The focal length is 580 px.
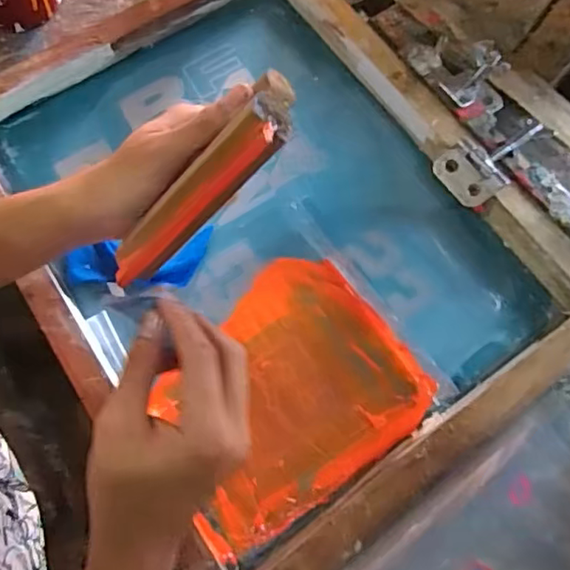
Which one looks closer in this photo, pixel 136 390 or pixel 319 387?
pixel 136 390

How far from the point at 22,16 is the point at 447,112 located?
1.569 feet

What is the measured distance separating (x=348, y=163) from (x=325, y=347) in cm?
20.0

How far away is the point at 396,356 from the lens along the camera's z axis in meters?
0.561

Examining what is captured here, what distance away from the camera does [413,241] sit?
60.6cm

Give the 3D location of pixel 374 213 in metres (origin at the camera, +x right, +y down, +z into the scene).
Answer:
(0.090, -0.074, 0.607)

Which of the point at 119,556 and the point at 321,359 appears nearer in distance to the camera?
the point at 119,556

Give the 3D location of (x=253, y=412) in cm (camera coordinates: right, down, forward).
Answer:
(-3.0, 11.2, 53.7)

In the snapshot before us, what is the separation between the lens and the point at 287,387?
0.545m

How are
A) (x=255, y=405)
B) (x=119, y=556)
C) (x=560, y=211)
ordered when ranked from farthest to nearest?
(x=560, y=211) → (x=255, y=405) → (x=119, y=556)

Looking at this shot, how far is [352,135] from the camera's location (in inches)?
25.25

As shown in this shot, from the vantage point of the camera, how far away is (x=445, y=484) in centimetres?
50.7

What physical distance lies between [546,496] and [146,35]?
590mm

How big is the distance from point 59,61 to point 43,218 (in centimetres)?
29.8

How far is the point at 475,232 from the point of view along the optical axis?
62.1cm

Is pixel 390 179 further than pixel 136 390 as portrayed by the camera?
Yes

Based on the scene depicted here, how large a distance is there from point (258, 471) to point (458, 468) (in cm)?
16.3

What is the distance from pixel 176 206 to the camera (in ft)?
1.009

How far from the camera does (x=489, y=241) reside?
0.622m

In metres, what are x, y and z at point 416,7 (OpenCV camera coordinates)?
(0.153, -0.325, 0.677)

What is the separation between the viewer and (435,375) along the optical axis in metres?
0.558

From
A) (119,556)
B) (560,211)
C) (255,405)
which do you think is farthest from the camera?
(560,211)

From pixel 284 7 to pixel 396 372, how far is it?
436 millimetres
